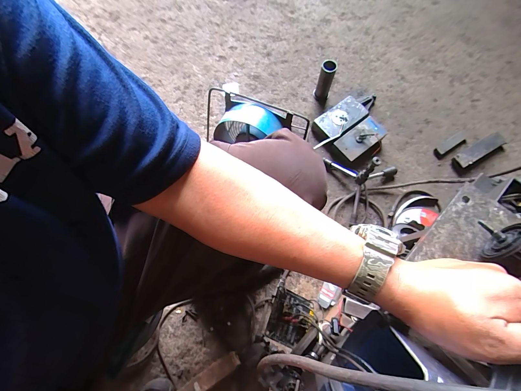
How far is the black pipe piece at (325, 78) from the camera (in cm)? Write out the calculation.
Edges: (331, 59), (318, 101)
Actual span ≈ 14.7 cm
Span in pixels = sqrt((331 - 318)^2 + (101 - 59)^2) = 44 px
Focal length ≈ 250 px
Depth = focal length * actual span / span in pixels = 250 * 14.7 / 44 = 83.5 cm
